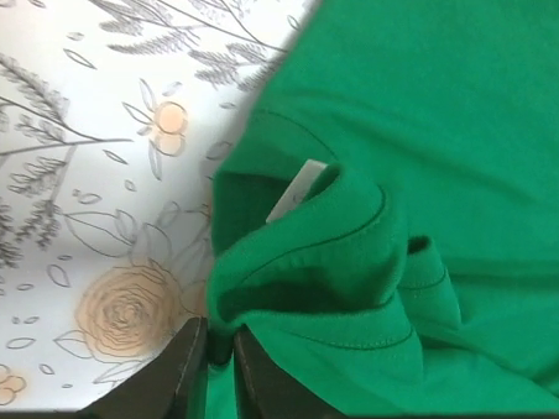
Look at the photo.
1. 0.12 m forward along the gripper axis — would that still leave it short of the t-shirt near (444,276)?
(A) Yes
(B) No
(B) No
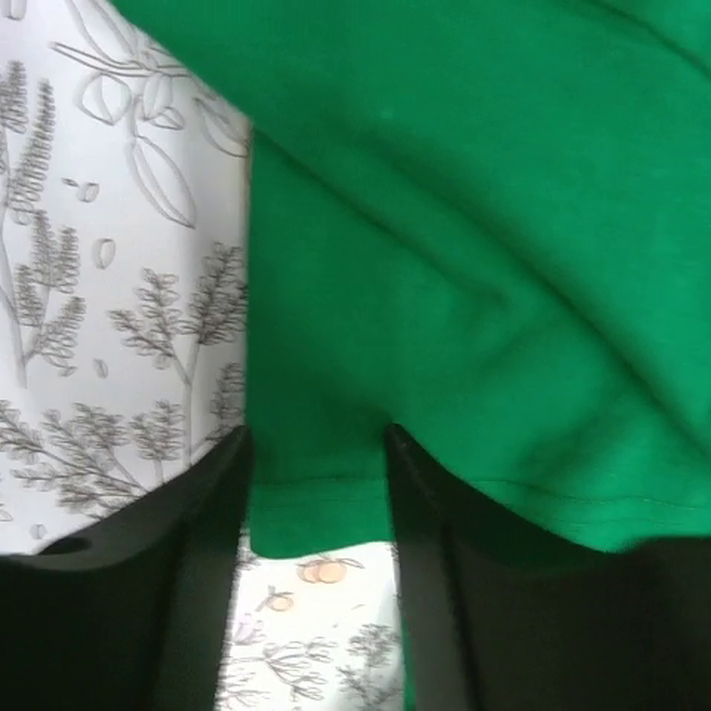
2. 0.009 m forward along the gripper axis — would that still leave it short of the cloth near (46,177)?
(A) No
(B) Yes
(B) Yes
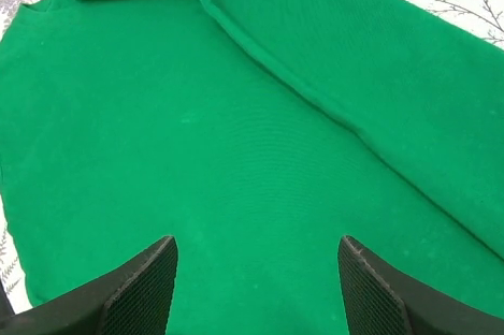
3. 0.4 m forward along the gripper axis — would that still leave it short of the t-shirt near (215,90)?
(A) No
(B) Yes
(A) No
